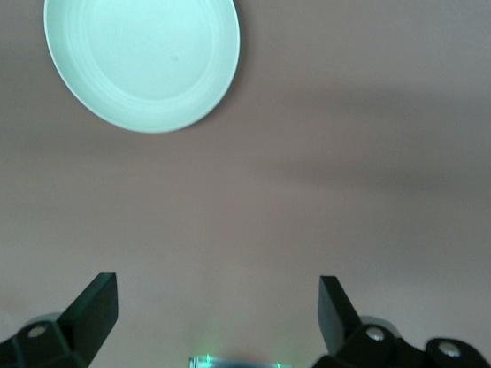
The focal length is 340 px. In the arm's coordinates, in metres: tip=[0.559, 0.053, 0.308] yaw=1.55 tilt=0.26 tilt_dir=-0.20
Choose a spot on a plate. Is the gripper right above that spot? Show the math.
Plate: at (141, 26)
Where the gripper would land: (243, 118)
Offset right in the picture ~ -0.118 m
Offset up in the picture ~ 0.113 m
Picture right, in the arm's axes = (cos(yaw), sin(yaw)) = (cos(1.55), sin(1.55)) = (0.021, 1.000)
Picture up, in the arm's axes = (-sin(yaw), cos(yaw)) = (-1.000, 0.021)
Move = offset right * picture right + offset up * picture up = -0.118 * (0.021, 1.000) + 0.113 * (-1.000, 0.021) = (-0.115, -0.116) m
New position = tip + move = (0.559, 0.053) + (-0.115, -0.116) = (0.444, -0.063) m
Length of the move = sqrt((-0.115)**2 + (-0.116)**2) = 0.163 m
Lined up (within 0.02 m)? 0.163 >= 0.02, so no
